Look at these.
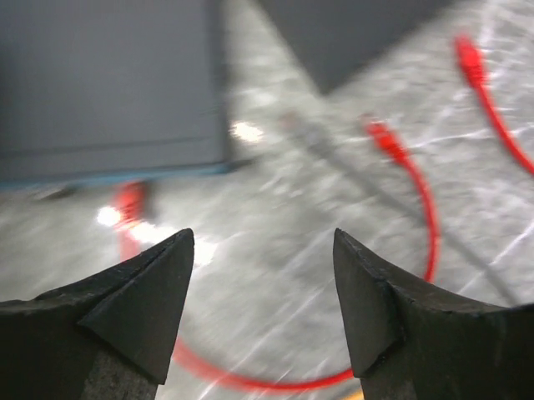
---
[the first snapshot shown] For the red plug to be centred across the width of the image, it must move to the left.
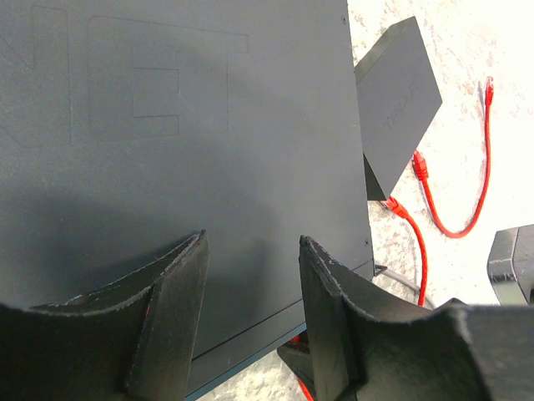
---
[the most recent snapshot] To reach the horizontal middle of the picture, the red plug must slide left.
